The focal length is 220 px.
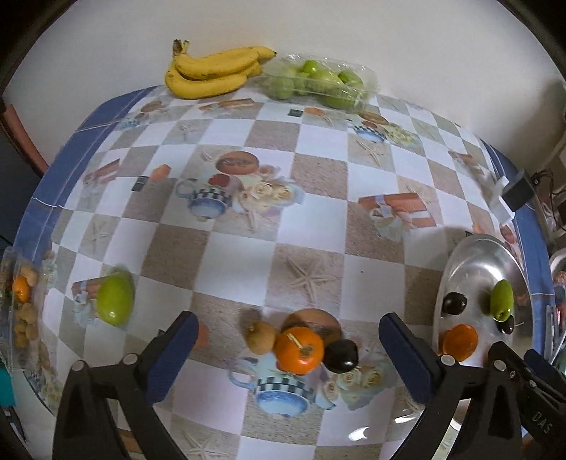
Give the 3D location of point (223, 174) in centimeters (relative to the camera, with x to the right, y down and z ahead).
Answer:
(-7.4, -8.7, 23.7)

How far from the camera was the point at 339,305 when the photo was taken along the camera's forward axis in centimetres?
18.7

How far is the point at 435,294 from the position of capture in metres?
0.191

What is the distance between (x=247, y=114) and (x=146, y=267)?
258 mm

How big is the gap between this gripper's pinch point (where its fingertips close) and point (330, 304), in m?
0.070

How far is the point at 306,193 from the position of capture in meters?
0.229

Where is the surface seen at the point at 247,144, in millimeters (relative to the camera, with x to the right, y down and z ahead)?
(-52, -136, 257)

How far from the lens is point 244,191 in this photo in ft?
0.744

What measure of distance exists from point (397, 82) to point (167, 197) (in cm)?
47.7

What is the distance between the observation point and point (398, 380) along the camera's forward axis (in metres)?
0.158

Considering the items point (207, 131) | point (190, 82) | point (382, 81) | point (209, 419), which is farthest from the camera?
point (382, 81)

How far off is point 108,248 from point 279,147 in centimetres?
25.1

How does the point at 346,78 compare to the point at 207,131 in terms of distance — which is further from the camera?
the point at 346,78

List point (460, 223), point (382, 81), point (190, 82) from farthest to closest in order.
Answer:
1. point (382, 81)
2. point (190, 82)
3. point (460, 223)

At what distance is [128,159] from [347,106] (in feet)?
1.187

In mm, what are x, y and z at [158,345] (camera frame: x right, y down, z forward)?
(-53, 40, 72)

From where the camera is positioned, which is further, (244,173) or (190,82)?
(190,82)

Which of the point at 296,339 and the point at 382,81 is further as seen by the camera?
the point at 382,81

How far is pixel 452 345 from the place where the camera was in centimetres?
14.7

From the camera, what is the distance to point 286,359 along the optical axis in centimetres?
14.2

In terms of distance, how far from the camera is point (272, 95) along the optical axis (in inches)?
12.27

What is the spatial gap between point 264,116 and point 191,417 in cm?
38.3

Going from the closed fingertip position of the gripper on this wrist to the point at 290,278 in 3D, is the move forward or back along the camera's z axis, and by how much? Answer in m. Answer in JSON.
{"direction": "forward", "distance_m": 0.064}

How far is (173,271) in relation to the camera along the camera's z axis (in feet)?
0.630

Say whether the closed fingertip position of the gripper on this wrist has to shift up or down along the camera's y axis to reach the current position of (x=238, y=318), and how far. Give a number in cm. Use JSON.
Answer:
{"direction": "down", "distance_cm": 2.5}

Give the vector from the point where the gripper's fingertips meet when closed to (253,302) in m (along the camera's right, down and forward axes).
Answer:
(-0.029, 0.012, 0.055)

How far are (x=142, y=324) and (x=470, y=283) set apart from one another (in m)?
0.369
